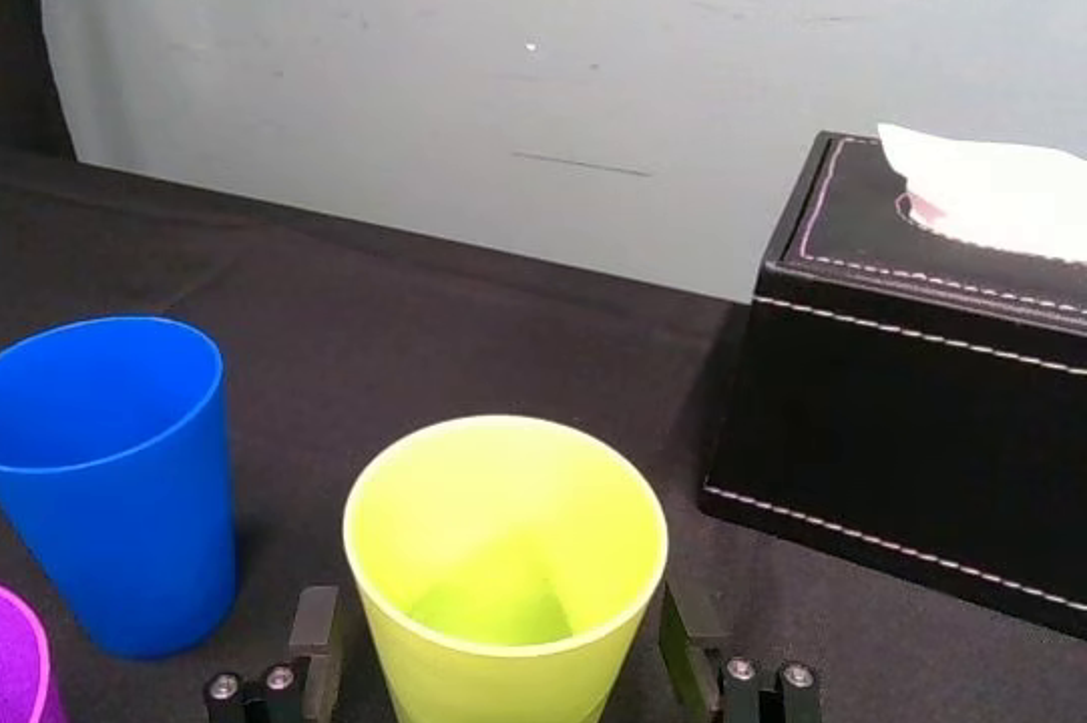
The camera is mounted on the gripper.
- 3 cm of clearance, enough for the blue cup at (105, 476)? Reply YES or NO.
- NO
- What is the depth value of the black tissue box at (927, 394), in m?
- about 0.211 m
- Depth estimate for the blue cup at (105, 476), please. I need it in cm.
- about 17.2 cm
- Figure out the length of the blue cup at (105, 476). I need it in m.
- about 0.092 m
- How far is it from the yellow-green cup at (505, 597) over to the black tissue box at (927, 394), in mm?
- about 126 mm
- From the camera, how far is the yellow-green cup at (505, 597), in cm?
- about 18.9 cm
